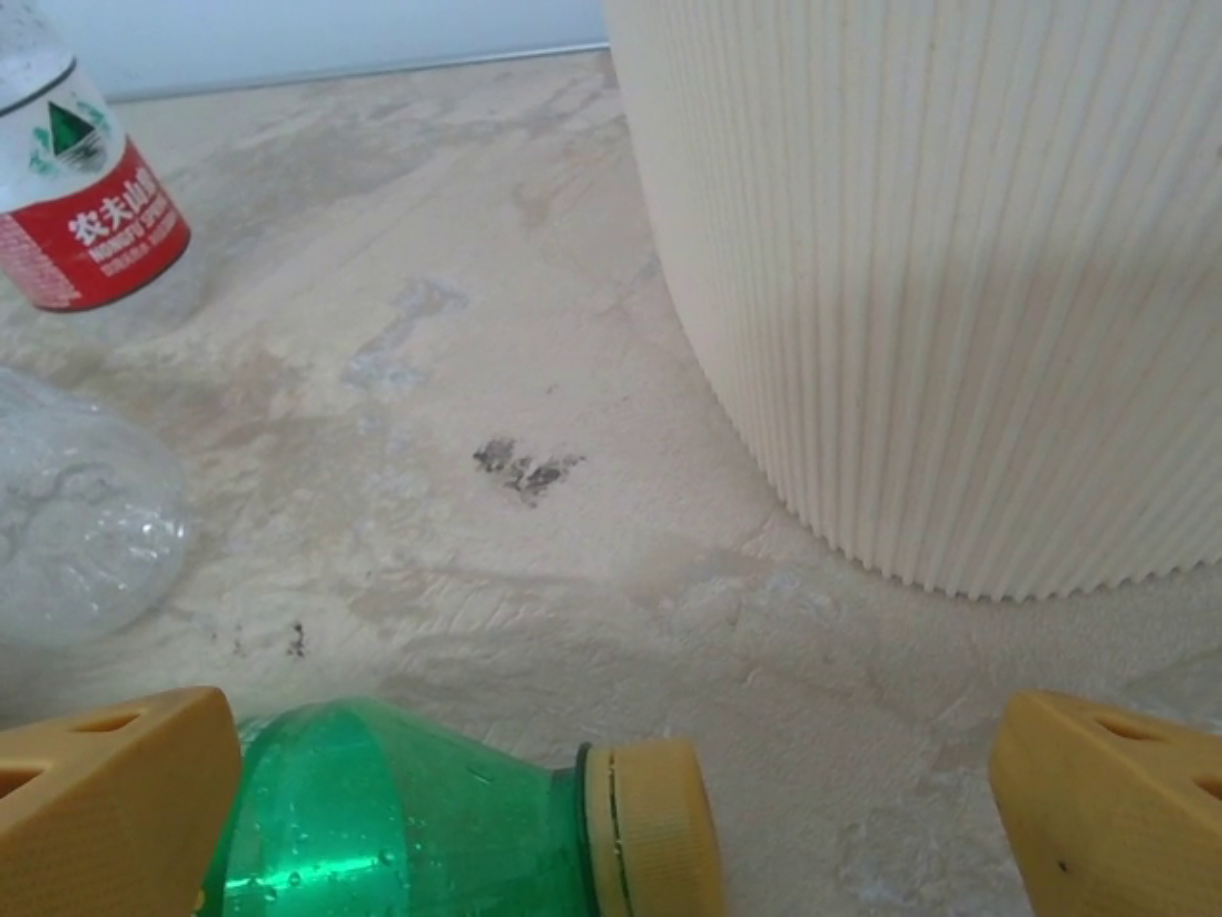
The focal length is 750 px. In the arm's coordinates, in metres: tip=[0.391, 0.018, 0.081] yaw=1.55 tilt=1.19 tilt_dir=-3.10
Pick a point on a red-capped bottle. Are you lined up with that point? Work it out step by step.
Red-capped bottle: at (88, 190)
Where the gripper would land if lowered vertically: (636, 783)
Gap right in the picture ~ -0.177 m
Gap up in the picture ~ 0.190 m
Picture right, in the arm's axes = (cos(yaw), sin(yaw)) = (cos(1.55), sin(1.55)) = (0.021, 1.000)
Picture up, in the arm's axes = (-sin(yaw), cos(yaw)) = (-1.000, 0.021)
Move = gap right * picture right + gap up * picture up = -0.177 * (0.021, 1.000) + 0.190 * (-1.000, 0.021) = (-0.194, -0.173) m
New position = tip + move = (0.391, 0.018) + (-0.194, -0.173) = (0.197, -0.155) m
Distance to move = sqrt((-0.194)**2 + (-0.173)**2) = 0.260 m
Lined up (within 0.02 m)? 0.260 >= 0.02, so no
